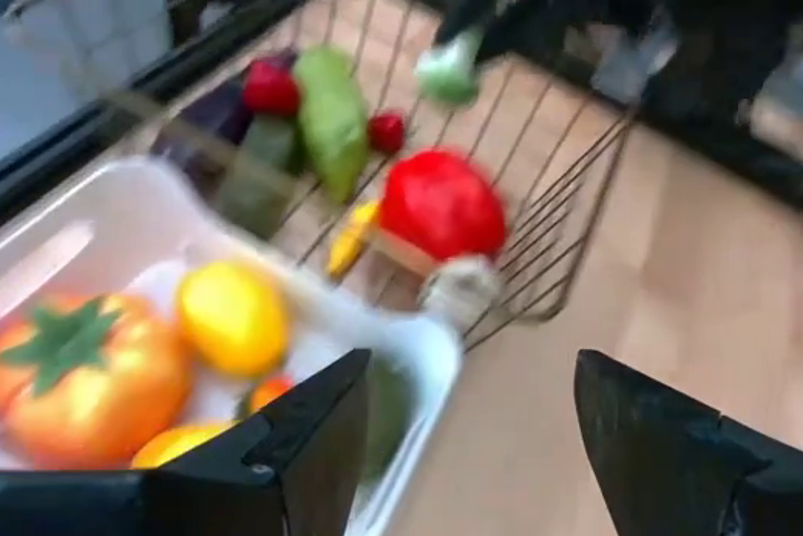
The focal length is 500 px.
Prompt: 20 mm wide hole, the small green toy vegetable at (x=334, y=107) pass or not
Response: No.

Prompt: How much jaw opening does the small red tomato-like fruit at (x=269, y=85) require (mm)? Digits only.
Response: 36

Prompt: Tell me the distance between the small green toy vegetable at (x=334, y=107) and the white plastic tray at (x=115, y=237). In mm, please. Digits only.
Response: 165

